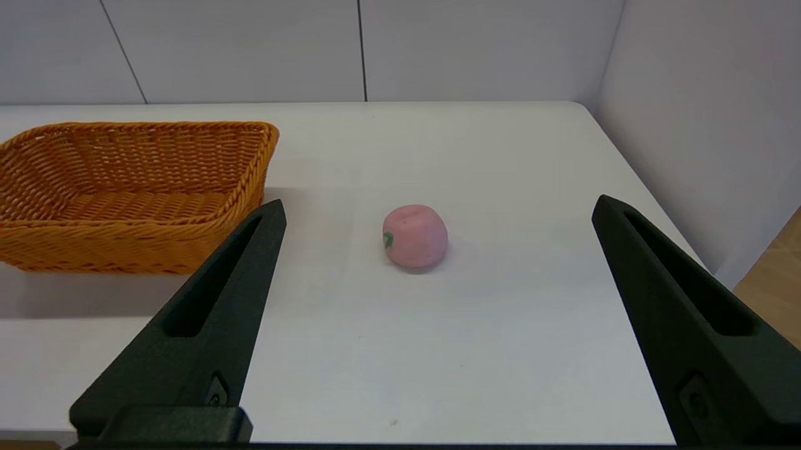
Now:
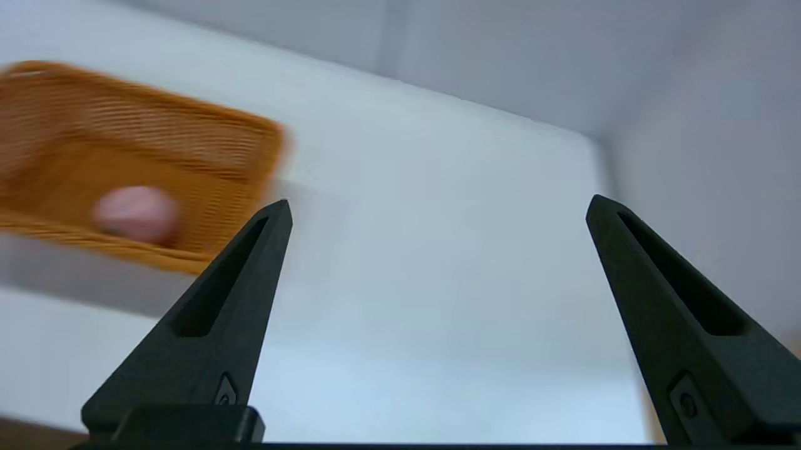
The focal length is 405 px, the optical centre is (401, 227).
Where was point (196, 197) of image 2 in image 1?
[202, 213]
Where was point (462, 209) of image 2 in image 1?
[465, 176]
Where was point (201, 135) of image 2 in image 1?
[199, 154]
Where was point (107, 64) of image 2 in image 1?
hidden
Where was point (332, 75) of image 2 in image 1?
[317, 113]
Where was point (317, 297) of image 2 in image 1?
[335, 269]
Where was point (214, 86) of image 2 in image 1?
hidden
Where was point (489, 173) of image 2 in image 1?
[482, 147]
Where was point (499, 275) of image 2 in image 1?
[519, 218]
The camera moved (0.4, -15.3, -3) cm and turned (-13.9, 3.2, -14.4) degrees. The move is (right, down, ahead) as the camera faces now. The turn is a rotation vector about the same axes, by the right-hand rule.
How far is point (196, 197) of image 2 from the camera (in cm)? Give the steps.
Same point in image 1: (202, 213)
Lens distortion: small
With the camera's turn undone = (202, 213) rotated by (13.9, -3.2, 14.4) degrees = (185, 53)
Shift in y = 53 − 197 = -144 px
Pixels from centre = 53 − 227 = -174 px
Depth = (focal length × move down − pixels from centre × move ahead) ÷ shift = (405 × (-15.3) − (-174) × (-3)) ÷ (-144) = (-6196.5 − 522) ÷ (-144) = -6718.5 ÷ (-144) = 46.7 cm
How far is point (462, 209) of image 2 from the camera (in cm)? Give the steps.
Same point in image 1: (465, 176)
Lens distortion: small
With the camera's turn undone = (465, 176) rotated by (13.9, -3.2, 14.4) degrees = (469, 89)
Shift in y = 89 − 209 = -120 px
Pixels from centre = 89 − 227 = -138 px
Depth = (focal length × move down − pixels from centre × move ahead) ÷ shift = (405 × (-15.3) − (-138) × (-3)) ÷ (-120) = (-6196.5 − 414) ÷ (-120) = -6610.5 ÷ (-120) = 55.1 cm
